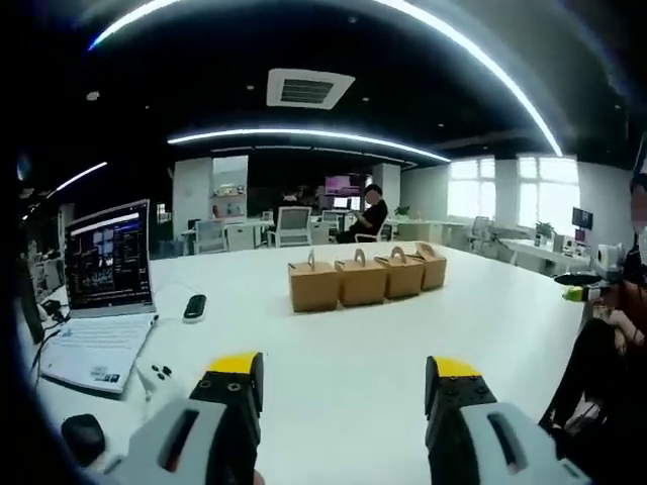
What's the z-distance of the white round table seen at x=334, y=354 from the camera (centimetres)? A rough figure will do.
31 centimetres

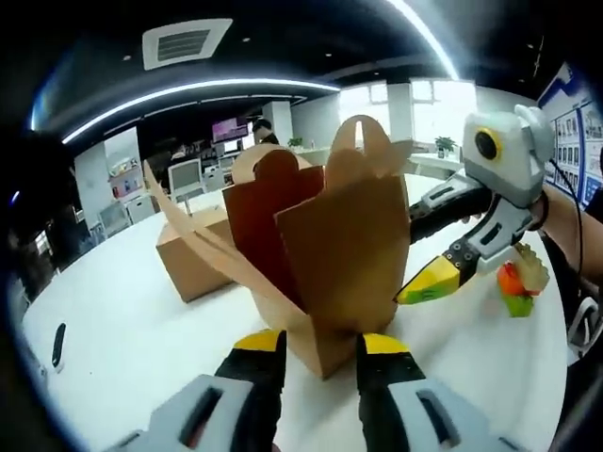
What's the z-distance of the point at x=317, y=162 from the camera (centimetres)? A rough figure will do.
401 centimetres

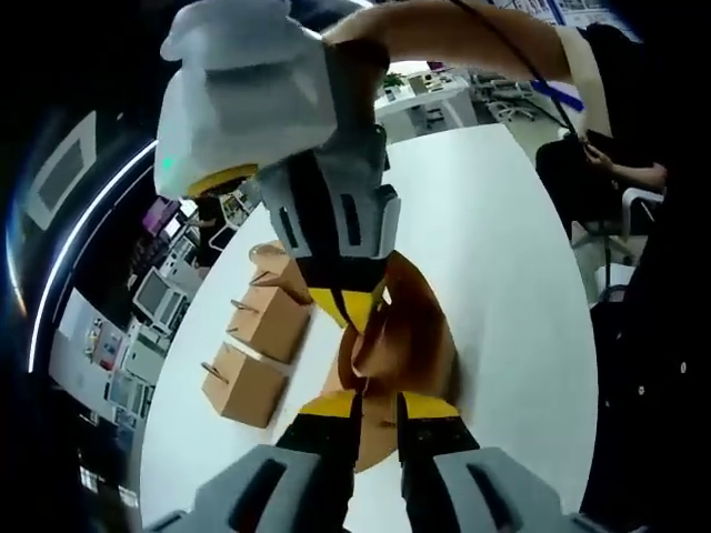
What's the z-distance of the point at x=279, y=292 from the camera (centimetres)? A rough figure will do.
34 centimetres

